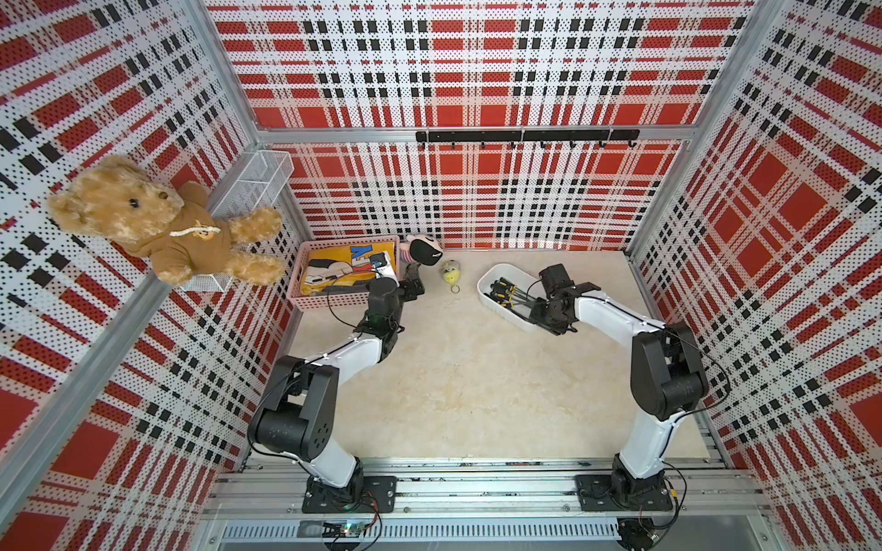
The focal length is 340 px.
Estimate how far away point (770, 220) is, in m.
0.727
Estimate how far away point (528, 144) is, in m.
0.967
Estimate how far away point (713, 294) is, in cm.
88.9
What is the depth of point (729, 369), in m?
0.841
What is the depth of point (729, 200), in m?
0.839
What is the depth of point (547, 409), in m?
0.880
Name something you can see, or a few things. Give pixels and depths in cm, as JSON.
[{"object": "yellow round keychain toy", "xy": [450, 272], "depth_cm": 111.7}]
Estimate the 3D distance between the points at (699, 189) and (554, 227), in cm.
44.0
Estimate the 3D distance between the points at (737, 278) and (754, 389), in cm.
25.7
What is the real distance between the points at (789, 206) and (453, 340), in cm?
83.8
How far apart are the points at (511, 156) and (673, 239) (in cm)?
57.1
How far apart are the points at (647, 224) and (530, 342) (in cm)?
59.1
